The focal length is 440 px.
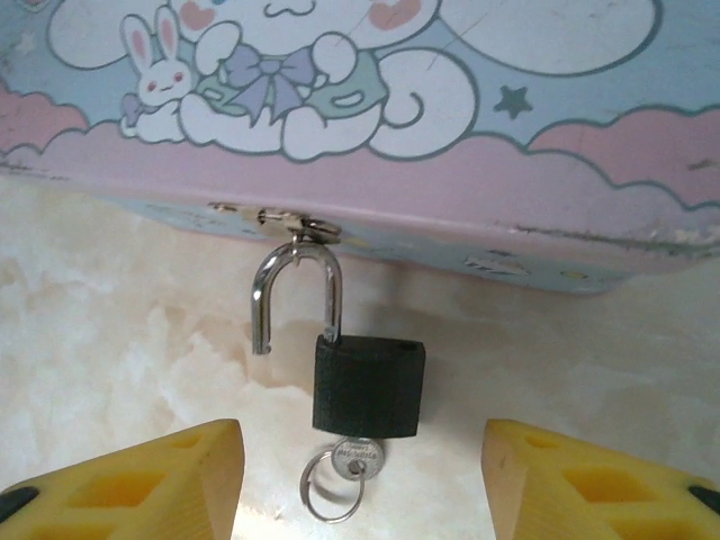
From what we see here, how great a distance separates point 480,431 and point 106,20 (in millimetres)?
146

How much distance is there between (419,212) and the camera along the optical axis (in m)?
0.075

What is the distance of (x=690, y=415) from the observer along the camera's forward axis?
0.119m

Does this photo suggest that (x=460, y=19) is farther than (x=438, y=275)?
No

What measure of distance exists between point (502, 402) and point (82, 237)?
0.182 meters

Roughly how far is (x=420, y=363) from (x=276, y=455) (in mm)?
69

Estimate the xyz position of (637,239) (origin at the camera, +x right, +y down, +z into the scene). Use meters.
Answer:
(0.042, -0.005, 0.066)

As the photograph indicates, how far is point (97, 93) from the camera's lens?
99 mm

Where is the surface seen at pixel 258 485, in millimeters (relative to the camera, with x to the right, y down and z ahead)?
(-35, 72, 151)

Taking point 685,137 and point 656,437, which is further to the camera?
point 656,437

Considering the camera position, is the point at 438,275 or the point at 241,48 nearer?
the point at 241,48

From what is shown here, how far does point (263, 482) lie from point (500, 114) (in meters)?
0.137

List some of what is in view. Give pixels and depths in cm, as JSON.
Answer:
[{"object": "key", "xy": [358, 456], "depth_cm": 14.3}, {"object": "table", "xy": [136, 339], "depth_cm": 17.5}, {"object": "padlock", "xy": [368, 386], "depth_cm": 11.1}, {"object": "box", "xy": [450, 169], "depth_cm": 7.4}]

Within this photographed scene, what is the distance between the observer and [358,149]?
7.9 centimetres

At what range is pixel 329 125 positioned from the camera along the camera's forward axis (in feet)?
0.266

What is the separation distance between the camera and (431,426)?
0.138m

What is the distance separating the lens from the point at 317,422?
0.117m

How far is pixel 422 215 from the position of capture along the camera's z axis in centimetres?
7.5
